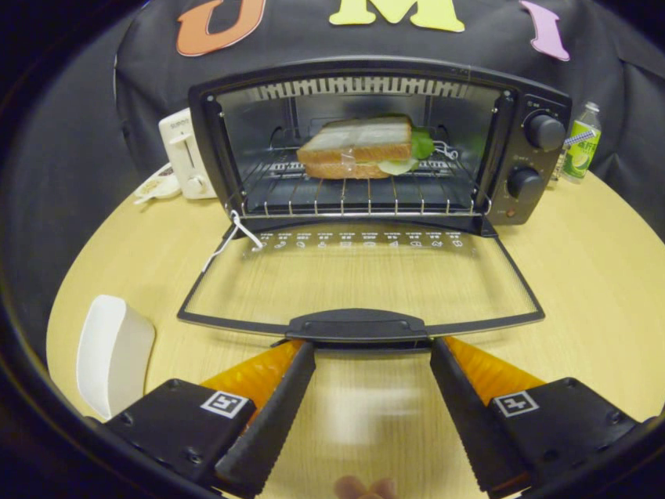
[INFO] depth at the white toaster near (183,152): 28.3 centimeters
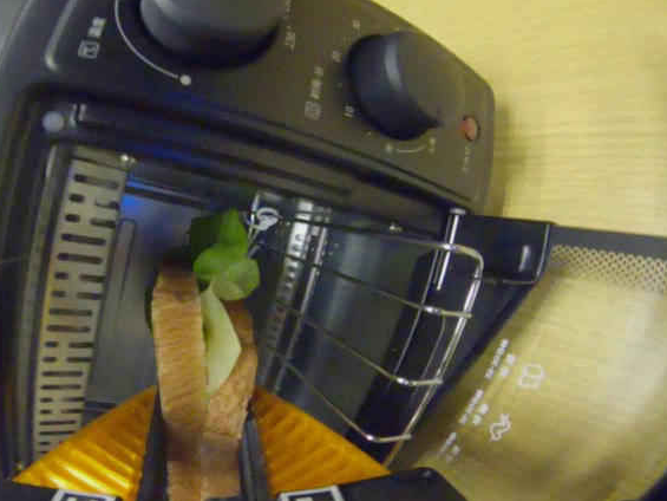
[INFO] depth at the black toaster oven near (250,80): 7.8 centimeters
